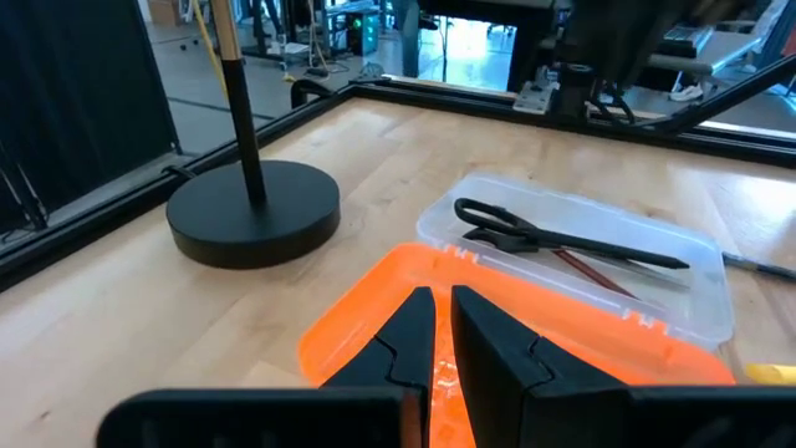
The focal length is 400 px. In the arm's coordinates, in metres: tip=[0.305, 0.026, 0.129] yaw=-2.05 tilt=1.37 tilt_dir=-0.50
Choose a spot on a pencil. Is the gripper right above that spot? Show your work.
Pencil: pixel (583, 266)
Where the gripper would land: below the picture
Gap right in the picture ≈ 0.153 m
Gap up in the picture ≈ 0.189 m
Picture right, in the arm's axes = (cos(yaw), sin(yaw)) = (cos(-2.05), sin(-2.05)) = (-0.461, -0.887)
Picture up, in the arm's axes = (-sin(yaw), cos(yaw)) = (0.887, -0.461)
Move = gap right × picture right + gap up × picture up = 0.153 × (-0.461, -0.887) + 0.189 × (0.887, -0.461) = (0.097, -0.223) m
Target = tip + move = (0.305, 0.026) + (0.097, -0.223) = (0.402, -0.197) m
Distance to move = √(0.097² + (-0.223)²) = 0.243 m
Lined up (within 0.02 m)? 0.243 ≥ 0.02, so no
